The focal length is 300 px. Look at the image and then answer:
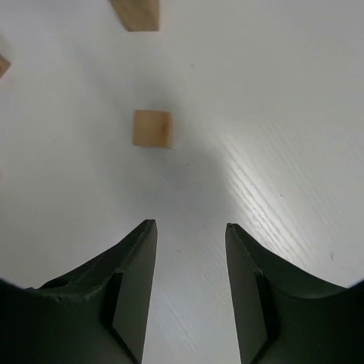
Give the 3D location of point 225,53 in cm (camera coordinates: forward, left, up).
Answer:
(26.8, -3.9, 11.6)

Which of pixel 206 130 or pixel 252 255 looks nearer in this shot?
pixel 252 255

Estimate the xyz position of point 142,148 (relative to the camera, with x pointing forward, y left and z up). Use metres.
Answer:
(0.280, 0.036, 0.031)

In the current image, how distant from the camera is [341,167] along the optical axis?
264 millimetres

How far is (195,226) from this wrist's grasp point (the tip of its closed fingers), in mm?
133

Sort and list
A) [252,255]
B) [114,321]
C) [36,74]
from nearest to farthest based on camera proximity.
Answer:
1. [114,321]
2. [252,255]
3. [36,74]

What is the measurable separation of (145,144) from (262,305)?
200mm

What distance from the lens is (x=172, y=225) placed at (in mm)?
282

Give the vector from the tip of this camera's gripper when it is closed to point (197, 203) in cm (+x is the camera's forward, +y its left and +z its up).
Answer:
(13.0, -1.1, 0.3)

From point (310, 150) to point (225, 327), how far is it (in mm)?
185

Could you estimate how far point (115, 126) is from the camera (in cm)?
28.1

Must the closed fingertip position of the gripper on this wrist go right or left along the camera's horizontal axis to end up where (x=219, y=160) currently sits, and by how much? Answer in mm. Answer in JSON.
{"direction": "right", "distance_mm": 31}

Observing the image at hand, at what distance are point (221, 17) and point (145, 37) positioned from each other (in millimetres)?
71

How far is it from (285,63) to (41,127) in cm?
23.4

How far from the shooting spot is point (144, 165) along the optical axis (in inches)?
11.06

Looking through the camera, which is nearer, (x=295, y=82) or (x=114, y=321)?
(x=114, y=321)

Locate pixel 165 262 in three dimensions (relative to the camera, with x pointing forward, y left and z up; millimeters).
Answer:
(285, 15, -77)

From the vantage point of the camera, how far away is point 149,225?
0.440 feet

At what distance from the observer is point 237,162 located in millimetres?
273

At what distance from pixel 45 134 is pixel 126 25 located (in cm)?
12.4

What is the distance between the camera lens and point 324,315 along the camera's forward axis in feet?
0.137

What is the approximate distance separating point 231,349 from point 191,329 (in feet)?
0.143

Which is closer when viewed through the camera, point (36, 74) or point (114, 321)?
point (114, 321)

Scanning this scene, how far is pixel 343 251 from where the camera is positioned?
0.268 m

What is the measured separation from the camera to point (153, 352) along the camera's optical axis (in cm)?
29.2

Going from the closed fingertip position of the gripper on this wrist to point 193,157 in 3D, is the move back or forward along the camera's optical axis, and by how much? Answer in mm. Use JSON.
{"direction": "forward", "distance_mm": 128}

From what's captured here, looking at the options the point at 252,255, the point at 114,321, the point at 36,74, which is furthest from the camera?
the point at 36,74
